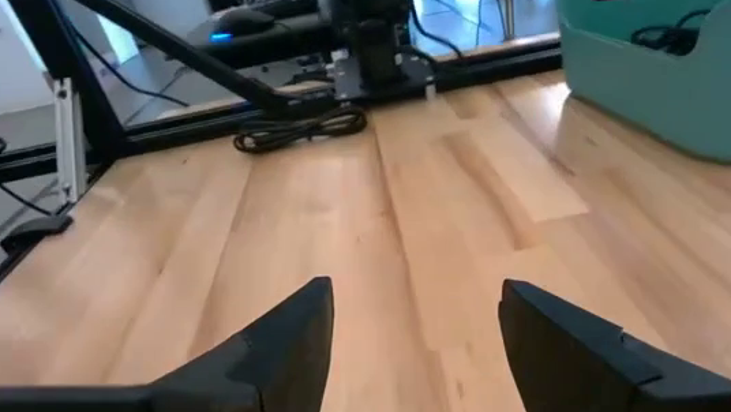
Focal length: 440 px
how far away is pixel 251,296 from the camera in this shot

11.5 in

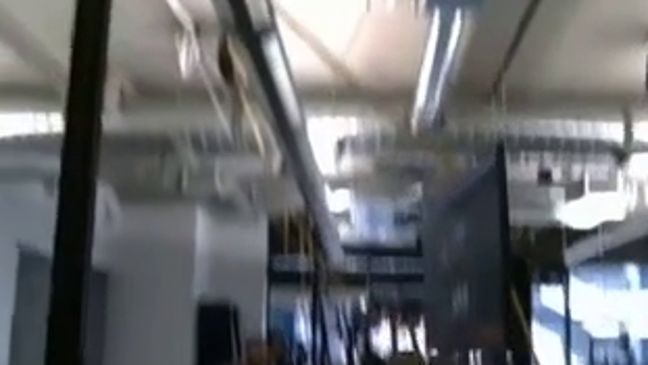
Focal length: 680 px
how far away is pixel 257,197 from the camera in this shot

206.3 in

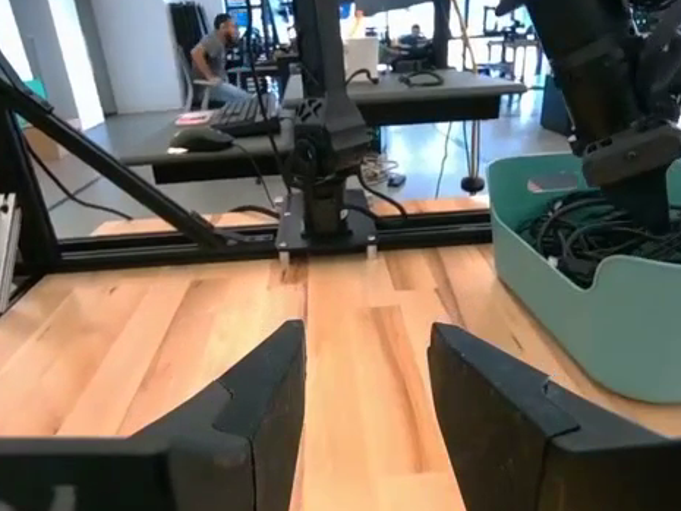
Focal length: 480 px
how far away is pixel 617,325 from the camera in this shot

12.4 in

